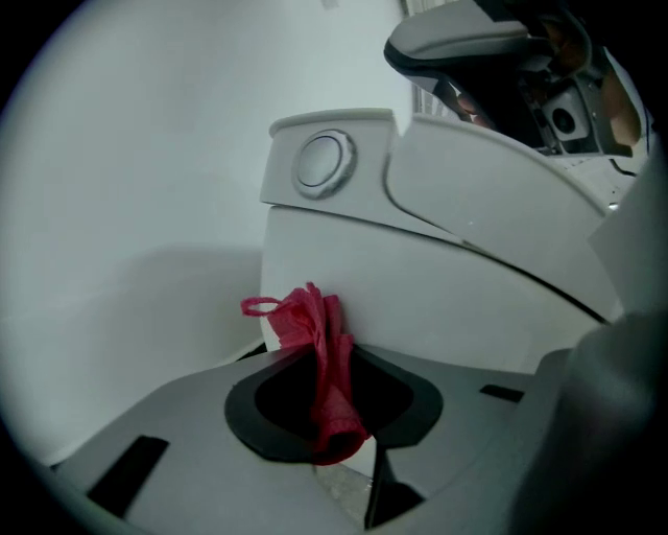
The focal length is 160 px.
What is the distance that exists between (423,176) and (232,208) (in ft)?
0.83

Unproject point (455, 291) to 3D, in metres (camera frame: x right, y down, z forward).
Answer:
(0.069, 0.013, 0.075)

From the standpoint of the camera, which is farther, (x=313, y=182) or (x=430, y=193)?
(x=313, y=182)

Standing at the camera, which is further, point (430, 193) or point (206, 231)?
point (206, 231)

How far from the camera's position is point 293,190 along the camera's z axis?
112mm

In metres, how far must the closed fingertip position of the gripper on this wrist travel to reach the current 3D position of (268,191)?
0.14

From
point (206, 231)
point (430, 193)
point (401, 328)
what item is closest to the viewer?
point (430, 193)

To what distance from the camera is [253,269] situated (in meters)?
0.29

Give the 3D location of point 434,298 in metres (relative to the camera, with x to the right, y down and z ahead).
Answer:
(0.060, 0.018, 0.082)

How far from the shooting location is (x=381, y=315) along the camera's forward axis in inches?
4.01

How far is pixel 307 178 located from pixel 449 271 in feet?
0.36

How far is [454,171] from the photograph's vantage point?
0.06 metres

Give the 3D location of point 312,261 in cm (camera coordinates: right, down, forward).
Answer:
(-1.5, -0.5, 12.2)

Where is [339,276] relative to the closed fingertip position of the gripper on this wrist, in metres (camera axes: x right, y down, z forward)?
(-0.003, -0.047, 0.002)

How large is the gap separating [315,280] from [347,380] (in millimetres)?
75

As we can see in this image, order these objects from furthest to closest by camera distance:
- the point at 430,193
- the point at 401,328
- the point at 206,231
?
the point at 206,231, the point at 401,328, the point at 430,193

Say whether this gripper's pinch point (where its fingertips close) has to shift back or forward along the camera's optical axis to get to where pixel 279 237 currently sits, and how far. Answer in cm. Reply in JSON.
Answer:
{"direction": "forward", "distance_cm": 2.5}

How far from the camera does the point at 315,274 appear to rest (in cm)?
12.3

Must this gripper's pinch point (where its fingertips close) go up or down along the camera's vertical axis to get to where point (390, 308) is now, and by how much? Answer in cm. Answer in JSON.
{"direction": "up", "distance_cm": 2.7}

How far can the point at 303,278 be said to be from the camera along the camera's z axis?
0.13m

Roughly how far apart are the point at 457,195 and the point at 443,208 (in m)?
0.01

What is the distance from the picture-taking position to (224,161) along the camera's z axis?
0.17 meters

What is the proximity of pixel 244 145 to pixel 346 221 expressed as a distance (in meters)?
0.22

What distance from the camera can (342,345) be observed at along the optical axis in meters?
0.09

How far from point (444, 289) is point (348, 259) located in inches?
2.45

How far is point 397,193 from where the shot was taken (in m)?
0.08

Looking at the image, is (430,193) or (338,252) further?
(338,252)
